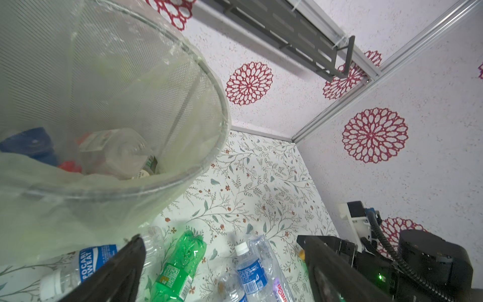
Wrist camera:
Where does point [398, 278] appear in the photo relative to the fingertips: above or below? below
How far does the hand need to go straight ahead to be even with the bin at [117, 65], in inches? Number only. 9.4
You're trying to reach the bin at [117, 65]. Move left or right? left
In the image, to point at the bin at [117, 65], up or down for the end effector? up
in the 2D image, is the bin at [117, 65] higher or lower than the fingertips higher
